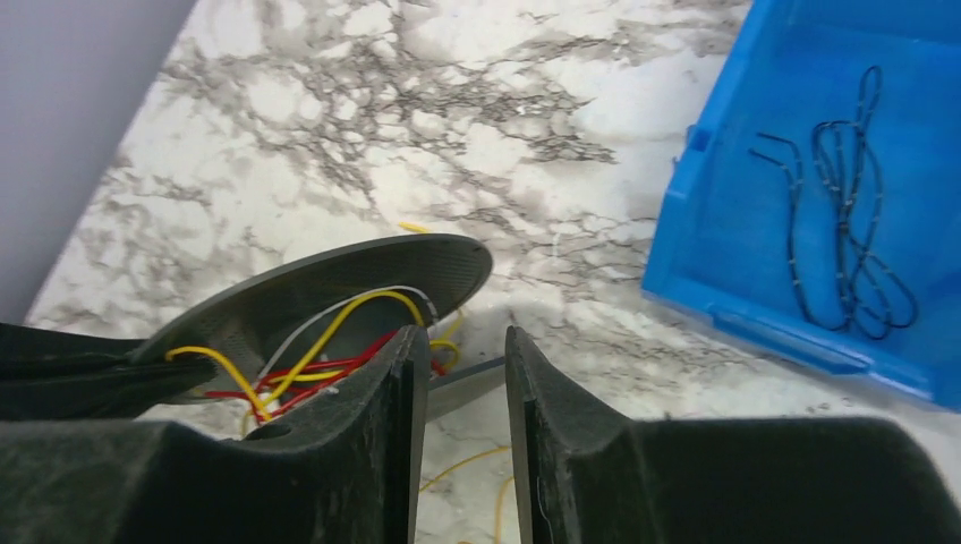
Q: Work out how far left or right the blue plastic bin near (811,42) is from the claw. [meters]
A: It's 0.227 m right.
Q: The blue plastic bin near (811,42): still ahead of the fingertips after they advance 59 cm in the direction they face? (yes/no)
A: No.
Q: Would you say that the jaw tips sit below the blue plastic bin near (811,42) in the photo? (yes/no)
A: Yes.
